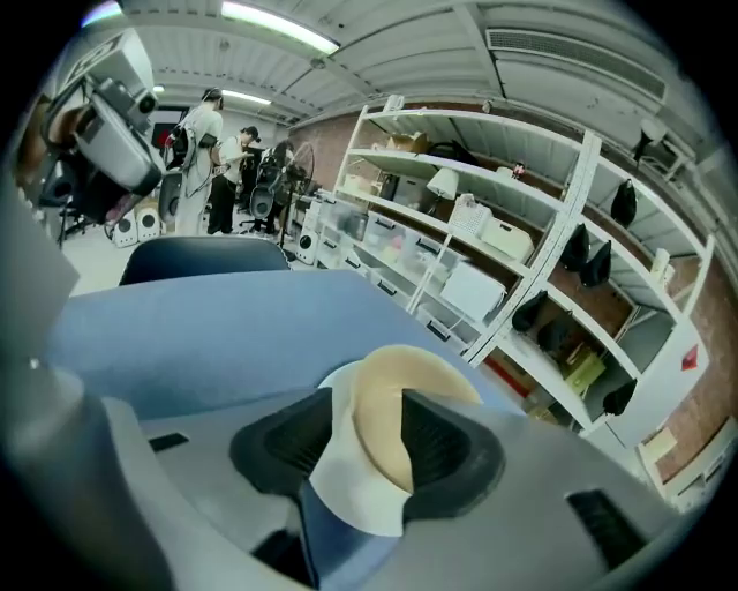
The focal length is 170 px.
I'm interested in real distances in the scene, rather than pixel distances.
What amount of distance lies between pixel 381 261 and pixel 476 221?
758 mm

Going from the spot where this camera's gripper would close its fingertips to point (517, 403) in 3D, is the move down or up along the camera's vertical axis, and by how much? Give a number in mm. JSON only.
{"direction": "down", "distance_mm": 761}

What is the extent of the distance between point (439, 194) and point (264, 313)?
4.366 ft

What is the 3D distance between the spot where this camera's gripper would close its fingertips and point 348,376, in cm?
5.6

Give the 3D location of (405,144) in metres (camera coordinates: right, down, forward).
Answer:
(0.283, -1.256, 1.096)

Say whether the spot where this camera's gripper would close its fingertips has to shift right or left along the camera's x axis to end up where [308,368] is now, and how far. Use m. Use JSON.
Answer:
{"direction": "left", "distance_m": 0.053}

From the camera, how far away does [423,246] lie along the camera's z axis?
3.448 feet

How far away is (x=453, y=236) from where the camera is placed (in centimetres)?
99.2

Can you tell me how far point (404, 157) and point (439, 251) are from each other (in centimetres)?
82.6

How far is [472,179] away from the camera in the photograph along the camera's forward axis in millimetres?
934

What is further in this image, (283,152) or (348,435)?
(283,152)

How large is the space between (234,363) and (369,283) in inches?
11.53

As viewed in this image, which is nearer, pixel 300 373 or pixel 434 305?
pixel 300 373

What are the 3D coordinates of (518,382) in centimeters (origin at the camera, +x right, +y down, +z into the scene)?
(130.0, 70.7, 116.5)

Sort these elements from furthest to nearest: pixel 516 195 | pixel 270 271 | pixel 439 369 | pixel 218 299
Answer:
pixel 516 195
pixel 270 271
pixel 218 299
pixel 439 369

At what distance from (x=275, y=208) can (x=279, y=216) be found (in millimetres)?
250

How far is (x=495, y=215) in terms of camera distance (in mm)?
1243

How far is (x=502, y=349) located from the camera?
2.885 ft

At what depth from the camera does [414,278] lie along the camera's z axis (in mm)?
1203

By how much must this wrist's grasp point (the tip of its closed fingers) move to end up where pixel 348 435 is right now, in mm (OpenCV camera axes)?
(-10, 53, 11)

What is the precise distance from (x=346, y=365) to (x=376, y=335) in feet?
0.279

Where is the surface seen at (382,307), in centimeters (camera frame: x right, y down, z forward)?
(2.2, 1.0, 31.1)

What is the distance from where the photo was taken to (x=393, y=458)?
0.367 feet

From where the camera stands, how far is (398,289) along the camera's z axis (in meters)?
1.285

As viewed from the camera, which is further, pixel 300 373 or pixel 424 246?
pixel 424 246

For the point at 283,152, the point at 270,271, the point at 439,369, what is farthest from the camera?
the point at 283,152

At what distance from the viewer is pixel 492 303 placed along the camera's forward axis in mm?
837
